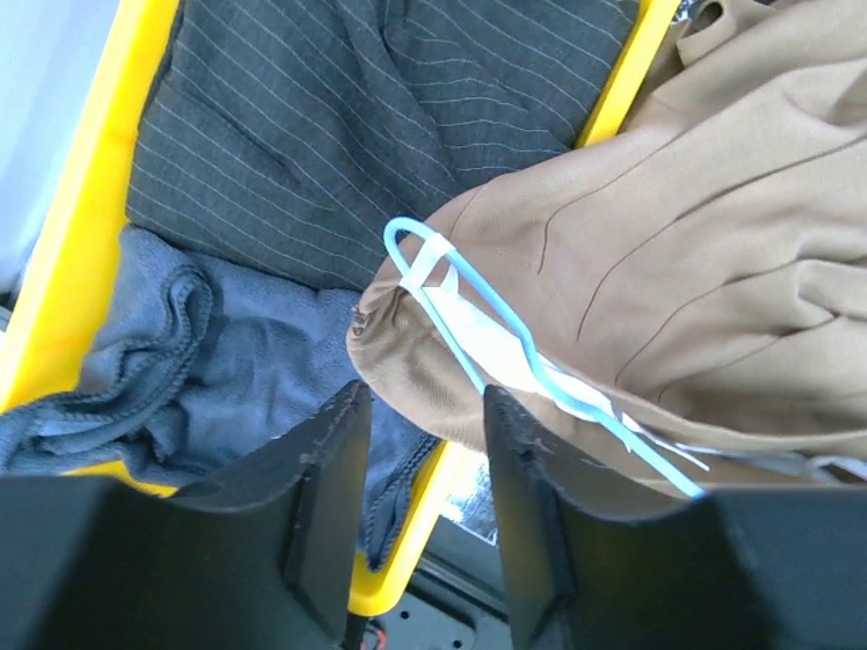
**Question:** Question for the scene: gripper goes 7.3 in ahead in its facing direction — is the yellow plastic bin @ (61, 308) still beyond it? Reply YES or NO.
**Answer:** NO

**Question:** How far across, left or right, is the tan cloth @ (679, 257) from the jaws in inches?
**Answer:** 4.9 right

**Question:** Please tell me the depth of the tan cloth @ (679, 257) as seen from the camera. (in inches) Digits only.
**Answer:** 10.5

